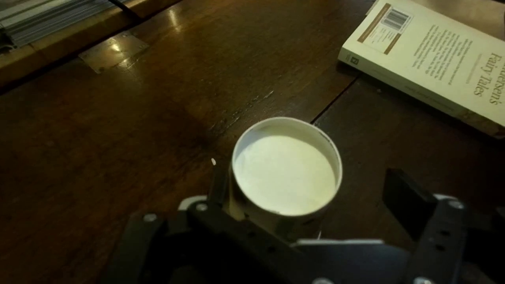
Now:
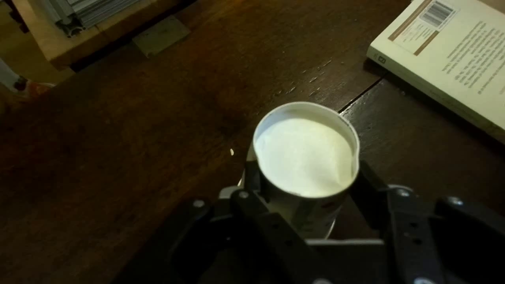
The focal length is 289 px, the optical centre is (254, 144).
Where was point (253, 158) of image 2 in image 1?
moved
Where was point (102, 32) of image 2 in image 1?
[38, 51]
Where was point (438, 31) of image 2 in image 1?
[400, 34]
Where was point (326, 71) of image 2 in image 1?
[301, 76]
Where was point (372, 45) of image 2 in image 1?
[344, 47]
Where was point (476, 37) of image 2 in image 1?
[433, 38]
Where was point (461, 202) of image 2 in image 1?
on the gripper
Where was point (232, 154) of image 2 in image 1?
[214, 163]
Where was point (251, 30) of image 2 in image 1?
[216, 42]
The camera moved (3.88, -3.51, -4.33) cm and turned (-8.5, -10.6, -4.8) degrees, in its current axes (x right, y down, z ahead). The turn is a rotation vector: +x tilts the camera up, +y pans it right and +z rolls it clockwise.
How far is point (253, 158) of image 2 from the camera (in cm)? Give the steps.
Match in image 1: it moved, so can't triangulate
Estimated depth ≈ 16.0 cm
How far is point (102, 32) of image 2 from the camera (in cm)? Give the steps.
Match in image 1: (38, 51)
Lens distortion: small
Without the rotation = (38, 51) rotated by (8.5, 10.6, 4.8) degrees = (111, -1)
Shift in y = -1 − 32 = -33 px
Pixels from centre = -1 − 144 = -145 px
Depth = (focal length × move down − pixels from centre × move ahead) / shift = (289 × (-3.51) − (-145) × (-4.33)) / (-33) = (-1014.39 − 627.85) / (-33) = -1642.24 / (-33) = 49.8 cm
